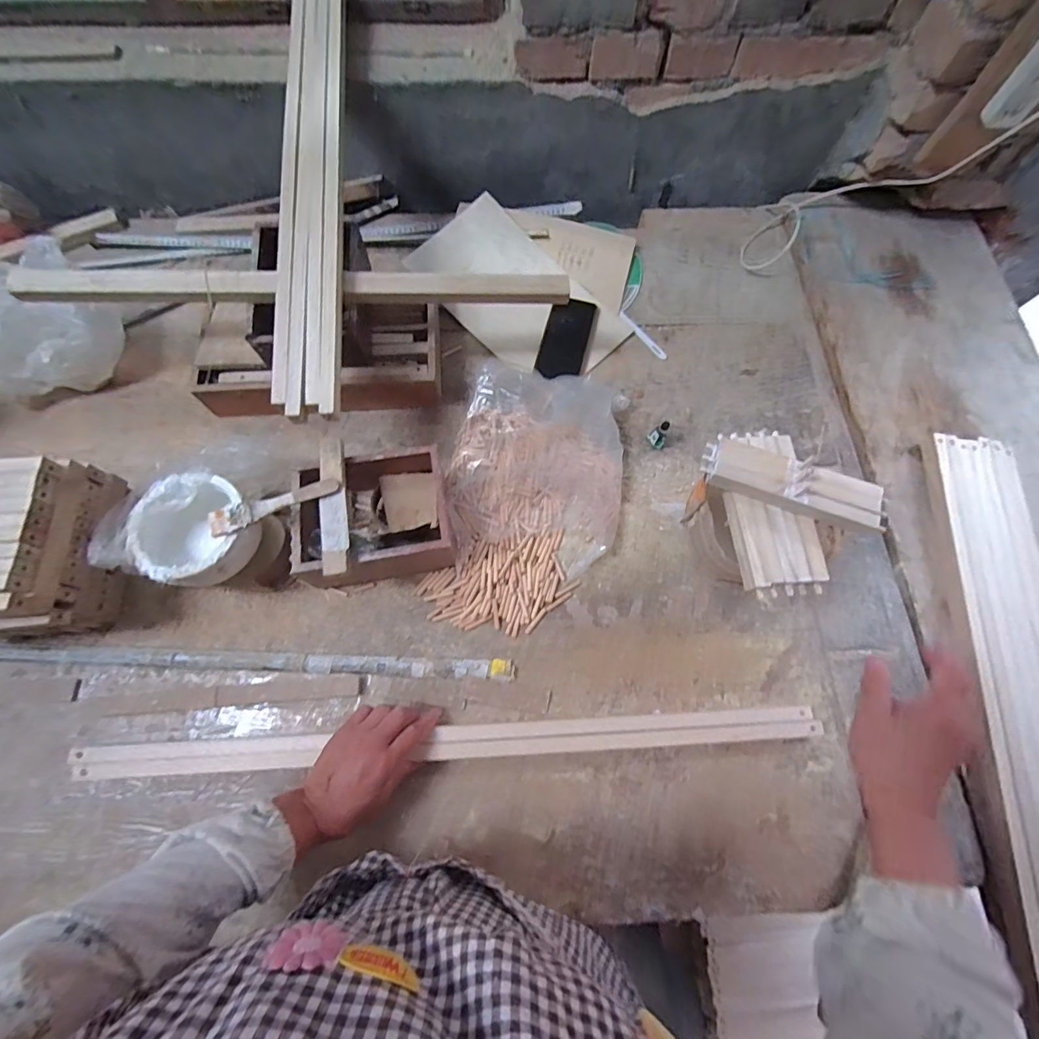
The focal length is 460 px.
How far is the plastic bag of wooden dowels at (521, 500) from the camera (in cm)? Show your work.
Edge pixels: (575, 377), (512, 638)
Real span across the line of sight ~ 37.4 cm
Apparent span = sqrt((575 - 512)**2 + (638 - 377)**2) = 268 px
Distance = focal length * real span / apparent span = 460 * 37.4 / 268 = 64.2 cm
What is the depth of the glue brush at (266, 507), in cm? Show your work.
Edge pixels: (209, 528), (334, 479)
Real span across the line of sight ~ 15.4 cm
Apparent span = sqrt((334 - 209)**2 + (528 - 479)**2) = 134 px
Distance = focal length * real span / apparent span = 460 * 15.4 / 134 = 52.9 cm
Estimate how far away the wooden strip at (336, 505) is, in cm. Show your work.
Edge pixels: (330, 435), (336, 575)
Real span across the line of sight ~ 16.4 cm
Apparent span = sqrt((336 - 330)**2 + (575 - 435)**2) = 140 px
Distance = focal length * real span / apparent span = 460 * 16.4 / 140 = 53.9 cm
